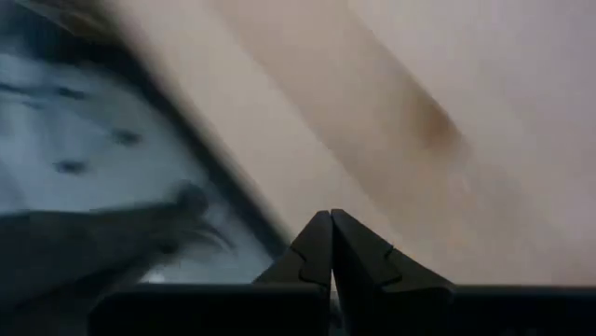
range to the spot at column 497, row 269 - 11.3 centimeters
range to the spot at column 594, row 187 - 10.0 centimeters
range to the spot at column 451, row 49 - 10.7 centimeters
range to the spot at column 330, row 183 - 12.8 centimeters
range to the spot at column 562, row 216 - 10.3 centimeters
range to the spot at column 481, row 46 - 10.4 centimeters
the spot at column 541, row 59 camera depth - 10.0 centimeters
